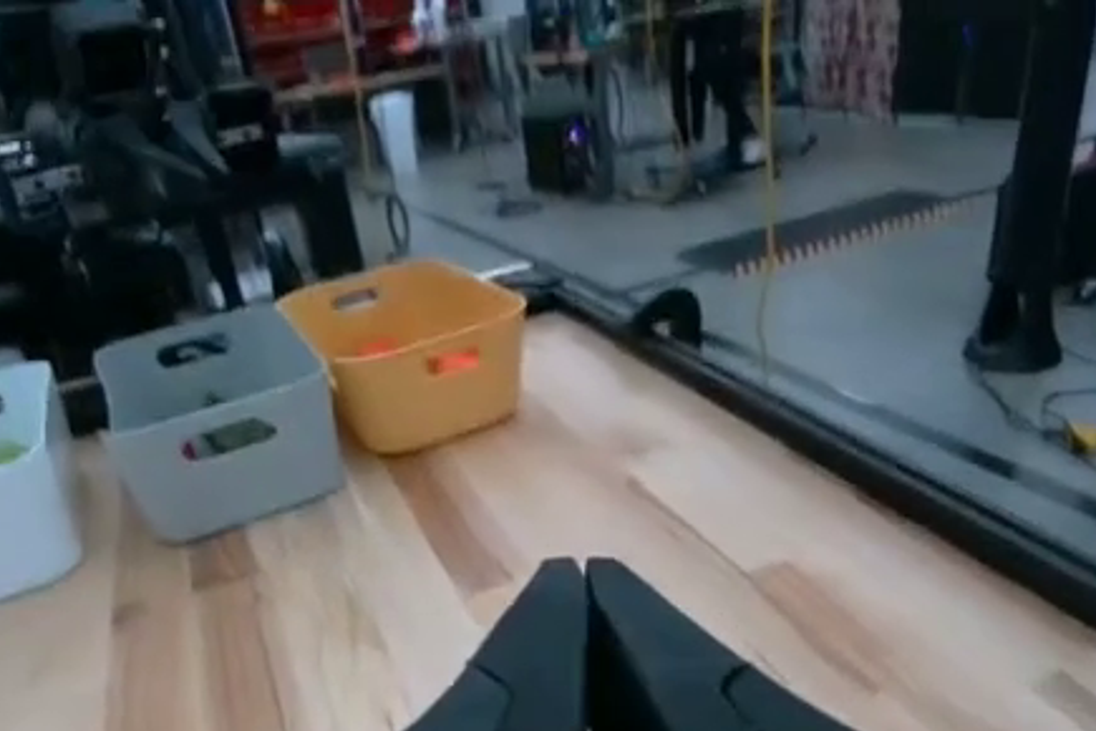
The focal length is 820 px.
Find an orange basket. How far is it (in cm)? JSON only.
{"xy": [429, 349], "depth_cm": 52.6}
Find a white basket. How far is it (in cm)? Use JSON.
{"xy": [3, 550], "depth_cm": 45.7}
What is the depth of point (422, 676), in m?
0.369
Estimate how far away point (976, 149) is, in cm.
506.9
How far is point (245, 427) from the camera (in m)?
0.506
